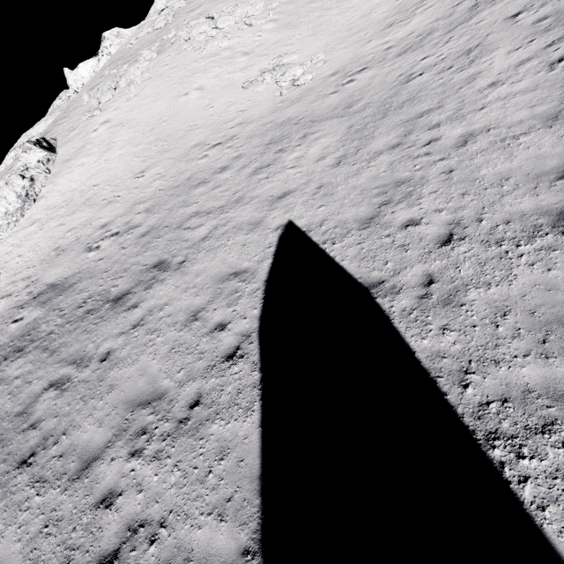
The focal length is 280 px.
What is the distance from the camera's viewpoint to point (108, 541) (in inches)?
199

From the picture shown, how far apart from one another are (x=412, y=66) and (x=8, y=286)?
24057mm

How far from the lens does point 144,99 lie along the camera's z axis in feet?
76.3

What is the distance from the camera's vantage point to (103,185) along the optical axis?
18.9 metres

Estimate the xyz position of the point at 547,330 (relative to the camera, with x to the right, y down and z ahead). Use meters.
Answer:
(4.45, 0.80, 4.72)

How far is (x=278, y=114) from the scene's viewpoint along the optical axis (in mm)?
15945

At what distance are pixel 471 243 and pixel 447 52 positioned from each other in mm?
11708

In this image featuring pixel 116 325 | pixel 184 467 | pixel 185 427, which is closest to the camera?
pixel 184 467

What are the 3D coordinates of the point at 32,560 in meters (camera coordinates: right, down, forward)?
(-4.73, 5.26, 5.34)

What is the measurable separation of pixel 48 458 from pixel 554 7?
2251 centimetres

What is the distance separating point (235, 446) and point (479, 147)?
10.2m

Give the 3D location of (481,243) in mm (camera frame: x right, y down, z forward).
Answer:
(4446, -854, 6281)

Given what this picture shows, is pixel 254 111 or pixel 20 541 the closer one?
pixel 20 541

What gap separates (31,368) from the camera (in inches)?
388

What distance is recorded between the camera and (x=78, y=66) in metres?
33.8

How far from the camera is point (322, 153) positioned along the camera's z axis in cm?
1201

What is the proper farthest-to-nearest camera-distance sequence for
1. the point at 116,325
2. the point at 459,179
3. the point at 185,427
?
1. the point at 116,325
2. the point at 459,179
3. the point at 185,427

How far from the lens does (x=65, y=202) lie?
19641 mm

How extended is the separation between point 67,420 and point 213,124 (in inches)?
686

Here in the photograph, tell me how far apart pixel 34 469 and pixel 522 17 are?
22.6 metres

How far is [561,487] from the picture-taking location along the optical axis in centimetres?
352

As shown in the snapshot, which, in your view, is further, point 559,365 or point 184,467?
point 184,467

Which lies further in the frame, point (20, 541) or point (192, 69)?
point (192, 69)
